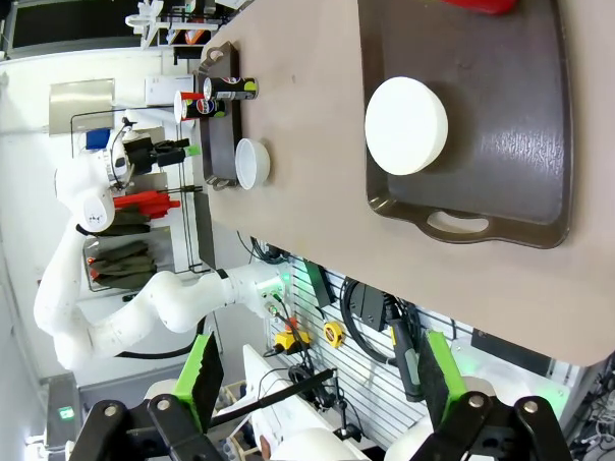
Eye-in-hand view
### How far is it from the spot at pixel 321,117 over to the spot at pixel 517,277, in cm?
about 41.2 centimeters

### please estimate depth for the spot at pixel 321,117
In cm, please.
about 61.6 centimeters

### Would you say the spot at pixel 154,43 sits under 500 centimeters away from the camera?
yes

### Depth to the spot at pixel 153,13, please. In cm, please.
about 239.6 centimeters

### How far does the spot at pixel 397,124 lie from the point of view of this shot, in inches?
about 15.8 inches

